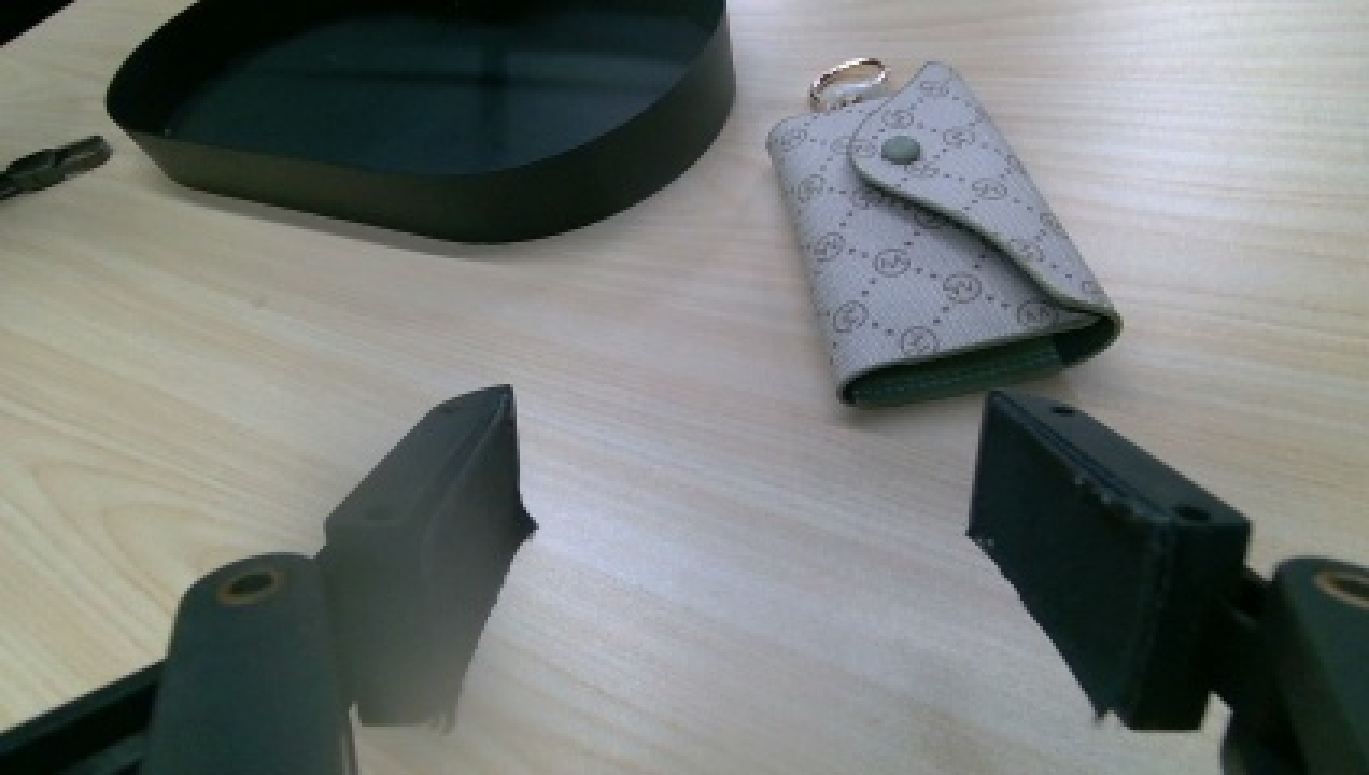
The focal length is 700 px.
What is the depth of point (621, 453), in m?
0.183
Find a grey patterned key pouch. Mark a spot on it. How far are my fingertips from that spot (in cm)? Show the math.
Where the fingertips would meet: pixel (738, 427), depth ≈ 11.2 cm
Grey patterned key pouch: pixel (963, 301), depth ≈ 16.5 cm
Forward = object depth - fingertip depth = 16.5 - 11.2 = 5.3 cm
Right of the fingertips ≈ 5.7 cm
Down from the fingertips ≈ -2.7 cm
Total distance = √(forward² + right² + down²) = √(5.3² + 5.7² + (-2.7)²) = 8.2 cm
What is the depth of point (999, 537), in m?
0.093
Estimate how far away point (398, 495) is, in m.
0.072
